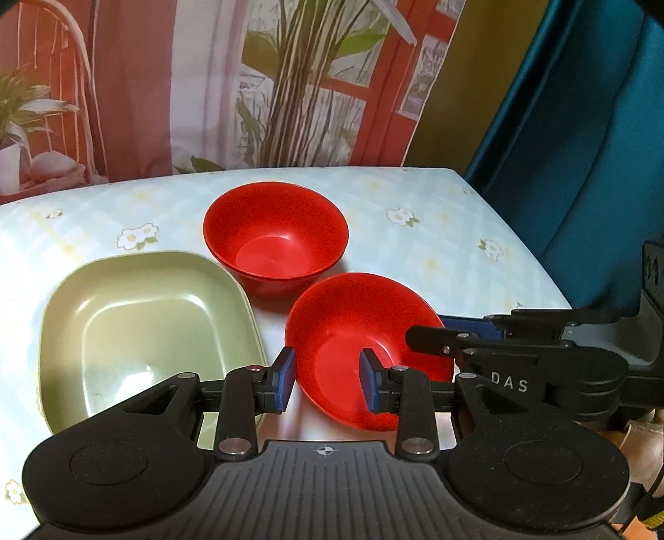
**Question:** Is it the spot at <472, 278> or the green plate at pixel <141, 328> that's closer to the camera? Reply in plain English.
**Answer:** Comparing the spot at <472, 278> and the green plate at pixel <141, 328>, the smaller distance from the camera belongs to the green plate at pixel <141, 328>.

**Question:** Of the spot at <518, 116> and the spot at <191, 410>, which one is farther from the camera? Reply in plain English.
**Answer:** Comparing the spot at <518, 116> and the spot at <191, 410>, the more distant object is the spot at <518, 116>.

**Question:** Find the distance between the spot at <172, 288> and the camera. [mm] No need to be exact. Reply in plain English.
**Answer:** The image puts the spot at <172, 288> at a depth of 216 millimetres.

